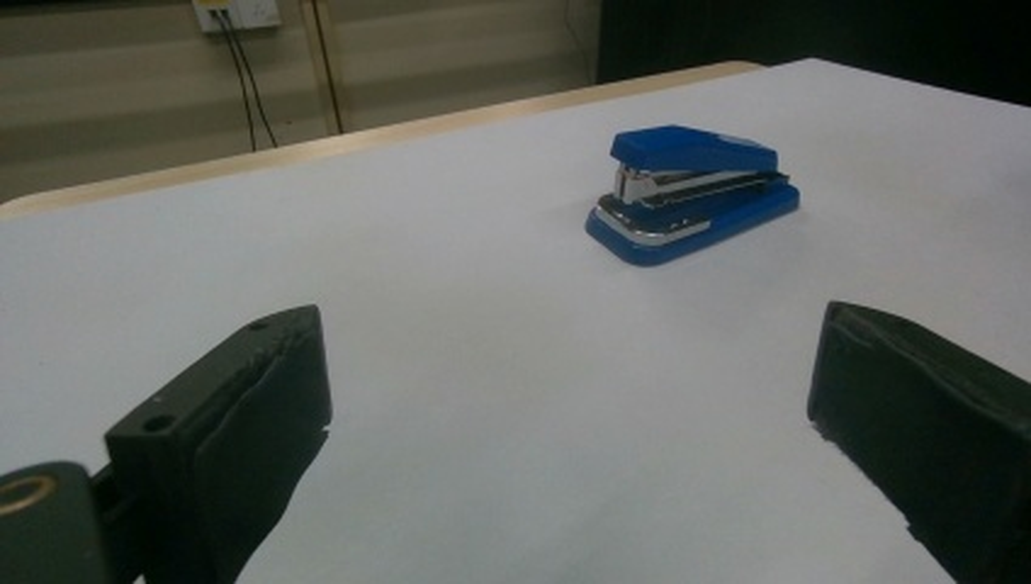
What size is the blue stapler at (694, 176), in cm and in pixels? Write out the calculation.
Physical span ≈ 11.3 cm
Edges: (588, 220), (766, 148)
Span in the image = √((766 - 588)² + (220 - 148)²) = 192 px
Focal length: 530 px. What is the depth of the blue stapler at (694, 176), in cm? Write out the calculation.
Distance from the camera = focal length · physical span / span in the image = 530 · 11.3 / 192 = 31.2 cm
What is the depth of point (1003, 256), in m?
0.284
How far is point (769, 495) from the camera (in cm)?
17.3
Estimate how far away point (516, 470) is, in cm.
18.2
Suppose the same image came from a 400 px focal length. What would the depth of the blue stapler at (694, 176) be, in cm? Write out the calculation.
Distance from the camera = focal length · physical span / span in the image = 400 · 11.3 / 192 = 23.5 cm
